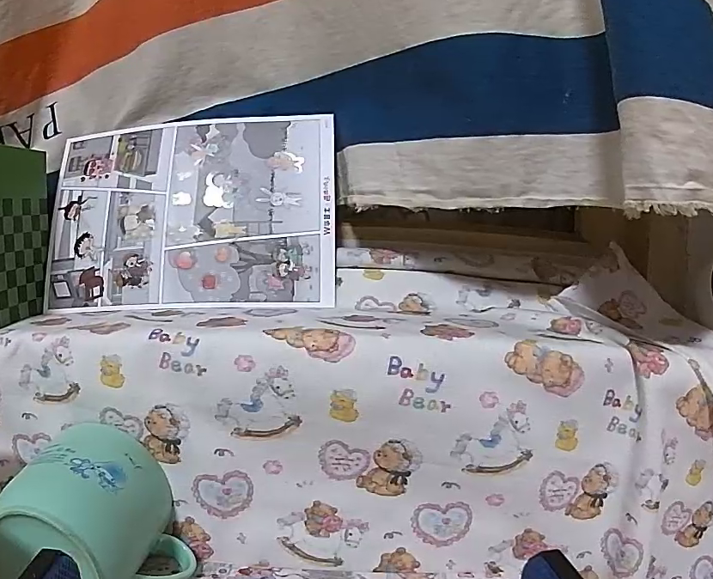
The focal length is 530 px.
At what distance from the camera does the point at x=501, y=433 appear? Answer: Estimated at 28.1 cm.
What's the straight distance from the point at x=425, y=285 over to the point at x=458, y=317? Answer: The distance is about 4.3 cm.
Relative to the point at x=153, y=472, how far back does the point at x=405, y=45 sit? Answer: Just about 5.8 cm.
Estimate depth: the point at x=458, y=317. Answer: Roughly 36.1 cm from the viewpoint.
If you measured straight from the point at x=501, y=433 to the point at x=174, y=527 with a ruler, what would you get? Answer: It comes to 20.7 cm.
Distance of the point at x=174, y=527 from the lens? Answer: Depth: 29.0 cm.
